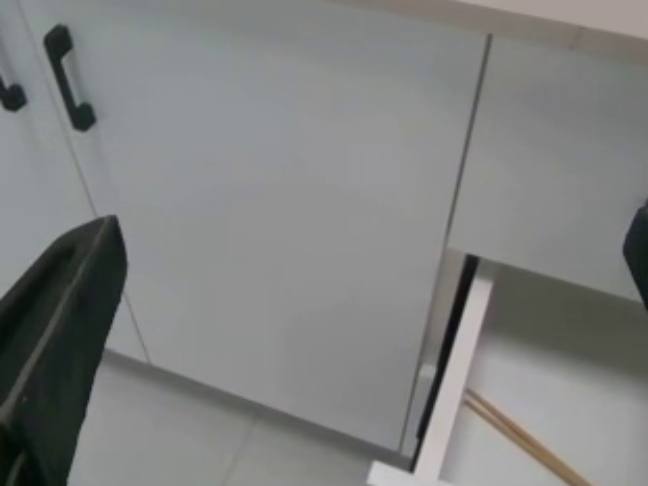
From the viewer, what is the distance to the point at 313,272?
2.313ft

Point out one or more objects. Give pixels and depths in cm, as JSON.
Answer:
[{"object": "open drawer", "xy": [440, 430], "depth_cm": 53.8}]

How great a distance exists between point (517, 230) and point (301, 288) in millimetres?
258

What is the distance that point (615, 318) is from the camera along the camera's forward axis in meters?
0.771

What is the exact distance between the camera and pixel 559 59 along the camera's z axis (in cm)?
44.2

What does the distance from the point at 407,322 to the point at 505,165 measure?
0.243 metres

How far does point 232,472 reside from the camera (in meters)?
0.999

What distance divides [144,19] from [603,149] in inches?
14.24

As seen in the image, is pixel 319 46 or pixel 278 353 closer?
pixel 319 46

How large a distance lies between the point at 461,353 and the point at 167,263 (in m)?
0.366

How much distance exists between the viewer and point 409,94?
50.7 centimetres

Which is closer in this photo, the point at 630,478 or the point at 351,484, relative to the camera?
the point at 630,478

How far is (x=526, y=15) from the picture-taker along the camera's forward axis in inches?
16.53

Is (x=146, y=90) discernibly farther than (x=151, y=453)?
No

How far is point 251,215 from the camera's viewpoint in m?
0.671

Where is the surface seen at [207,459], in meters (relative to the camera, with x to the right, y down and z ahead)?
(-0.179, 0.328, 1.012)

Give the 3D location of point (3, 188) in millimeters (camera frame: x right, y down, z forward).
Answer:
(-377, -63, 791)

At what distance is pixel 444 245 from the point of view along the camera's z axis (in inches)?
24.14
